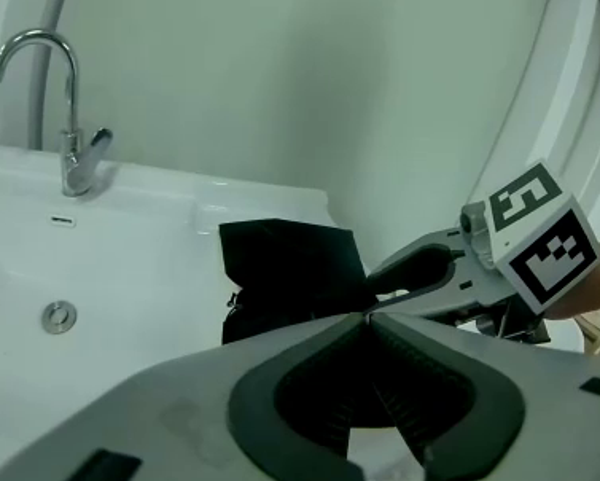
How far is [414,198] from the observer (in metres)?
0.85

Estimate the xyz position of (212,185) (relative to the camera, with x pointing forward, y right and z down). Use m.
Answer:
(0.486, -0.181, -0.107)

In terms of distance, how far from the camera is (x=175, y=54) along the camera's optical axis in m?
0.43

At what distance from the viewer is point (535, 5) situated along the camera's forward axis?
397 mm

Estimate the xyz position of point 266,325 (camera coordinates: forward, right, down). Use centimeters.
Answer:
(23.6, -3.3, 8.2)

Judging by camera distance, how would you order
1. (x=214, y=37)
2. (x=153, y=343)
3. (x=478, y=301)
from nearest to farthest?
1. (x=478, y=301)
2. (x=153, y=343)
3. (x=214, y=37)

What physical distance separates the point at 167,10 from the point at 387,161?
2.412ft

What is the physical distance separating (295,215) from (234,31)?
0.45m

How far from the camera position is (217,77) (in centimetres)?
48.3

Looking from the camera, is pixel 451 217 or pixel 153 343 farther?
pixel 451 217

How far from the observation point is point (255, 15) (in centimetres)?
41.2

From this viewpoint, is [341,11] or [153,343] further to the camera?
[341,11]

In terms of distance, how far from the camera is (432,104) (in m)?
0.63

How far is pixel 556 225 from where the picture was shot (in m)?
0.09

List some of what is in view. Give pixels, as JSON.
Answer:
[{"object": "bag", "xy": [295, 269]}]

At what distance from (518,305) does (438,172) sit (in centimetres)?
83.2

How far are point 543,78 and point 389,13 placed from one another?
768mm

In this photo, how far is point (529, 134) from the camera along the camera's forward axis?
63.4 centimetres
